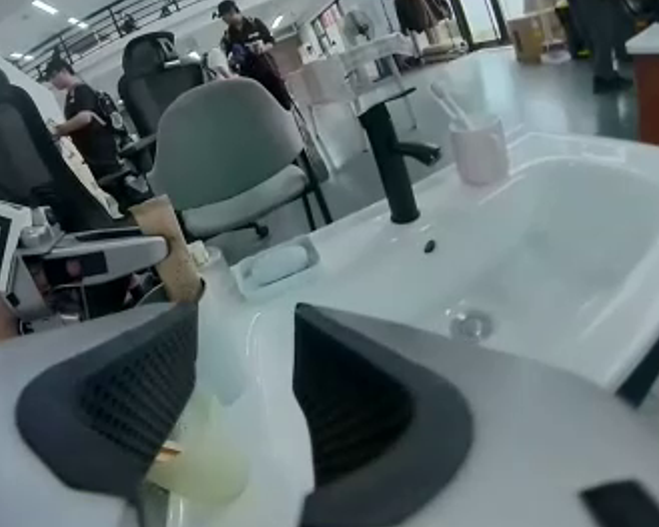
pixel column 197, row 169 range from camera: 619mm
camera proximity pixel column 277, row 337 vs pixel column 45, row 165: pixel column 277, row 337
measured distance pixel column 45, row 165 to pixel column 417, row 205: 835mm
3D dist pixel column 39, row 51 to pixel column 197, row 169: 7401mm
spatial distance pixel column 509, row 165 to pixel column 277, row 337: 441mm
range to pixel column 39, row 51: 3333mm
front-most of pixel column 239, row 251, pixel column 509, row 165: pixel column 509, row 165
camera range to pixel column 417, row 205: 491mm
